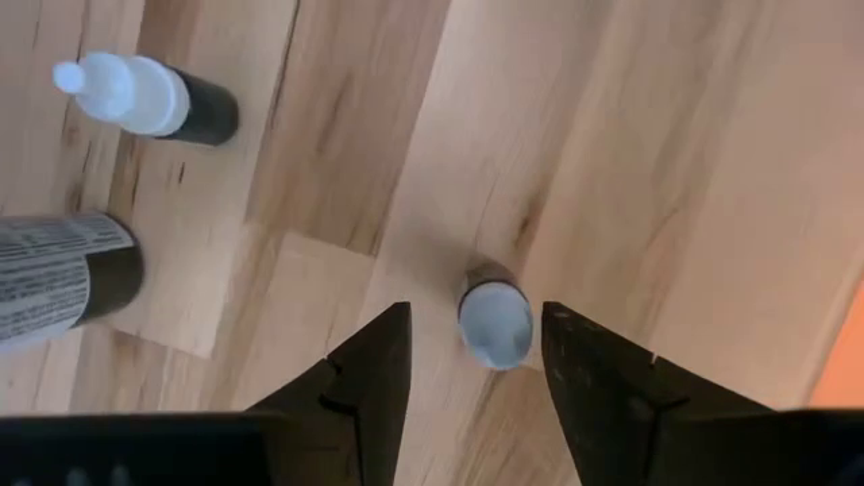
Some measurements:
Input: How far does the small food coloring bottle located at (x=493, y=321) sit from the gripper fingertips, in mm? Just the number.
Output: 8
